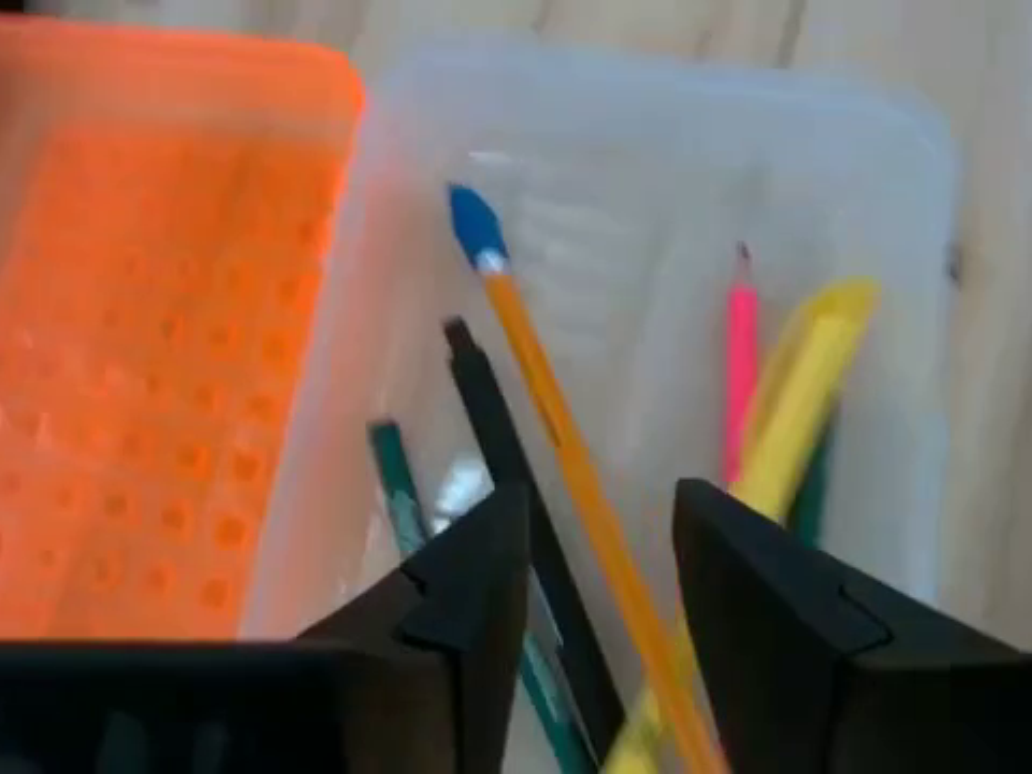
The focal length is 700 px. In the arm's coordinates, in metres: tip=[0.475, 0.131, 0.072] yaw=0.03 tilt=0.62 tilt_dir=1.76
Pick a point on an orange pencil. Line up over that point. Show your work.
Orange pencil: pixel (560, 450)
Going straight down, the gripper lands at: (614, 540)
Offset right in the image: about -0.012 m
Offset up in the image: about 0.022 m
Image right, in the arm's axes = (cos(yaw), sin(yaw)) = (cos(0.03), sin(0.03)) = (1.000, 0.030)
Image up, in the arm's axes = (-sin(yaw), cos(yaw)) = (-0.030, 1.000)
Move = offset right * image right + offset up * image up = -0.012 * (1.000, 0.030) + 0.022 * (-0.030, 1.000) = (-0.013, 0.022) m
Target = tip + move = (0.475, 0.131) + (-0.013, 0.022) = (0.462, 0.153) m
Distance to move = sqrt((-0.013)^2 + 0.022^2) = 0.026 m
Already lined up (within 0.02 m)? 0.026 >= 0.02, so no
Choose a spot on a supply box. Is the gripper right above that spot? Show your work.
Supply box: pixel (882, 256)
Going straight down, the gripper lands at: (614, 540)
Offset right in the image: about 0.071 m
Offset up in the image: about 0.071 m
Image right, in the arm's axes = (cos(yaw), sin(yaw)) = (cos(0.03), sin(0.03)) = (1.000, 0.030)
Image up, in the arm's axes = (-sin(yaw), cos(yaw)) = (-0.030, 1.000)
Move = offset right * image right + offset up * image up = 0.071 * (1.000, 0.030) + 0.071 * (-0.030, 1.000) = (0.069, 0.073) m
Target = tip + move = (0.475, 0.131) + (0.069, 0.073) = (0.544, 0.204) m
Distance to move = sqrt(0.069^2 + 0.073^2) = 0.100 m
Lined up (within 0.02 m)? 0.100 >= 0.02, so no
